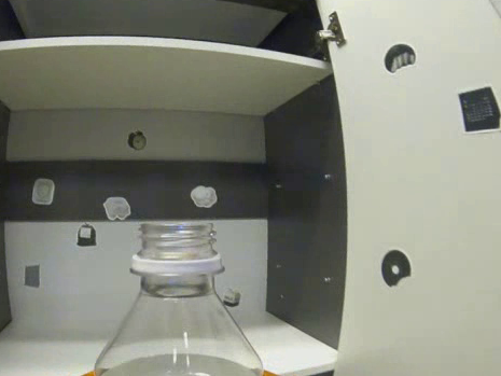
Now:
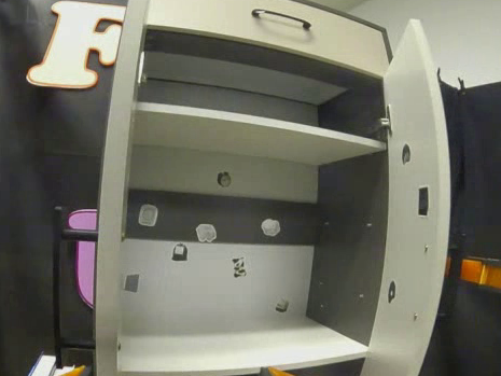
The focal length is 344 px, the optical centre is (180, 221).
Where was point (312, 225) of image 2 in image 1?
[262, 191]
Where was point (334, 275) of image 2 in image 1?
[295, 254]
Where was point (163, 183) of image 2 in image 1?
[59, 151]
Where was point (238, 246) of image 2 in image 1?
[162, 223]
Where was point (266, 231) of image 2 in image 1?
[198, 201]
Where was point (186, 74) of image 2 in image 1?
[79, 23]
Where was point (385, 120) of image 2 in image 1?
[327, 31]
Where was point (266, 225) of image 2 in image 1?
[198, 194]
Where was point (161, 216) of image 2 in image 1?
[58, 191]
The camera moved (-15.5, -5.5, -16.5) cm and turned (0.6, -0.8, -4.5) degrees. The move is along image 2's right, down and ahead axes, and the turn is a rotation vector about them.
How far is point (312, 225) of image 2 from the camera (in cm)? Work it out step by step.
Same point in image 1: (262, 191)
Lens distortion: too large to triangulate
Depth by eye ≈ 79.8 cm
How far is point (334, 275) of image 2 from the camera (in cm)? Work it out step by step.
Same point in image 1: (295, 254)
Lens distortion: too large to triangulate
Depth by eye ≈ 70.3 cm
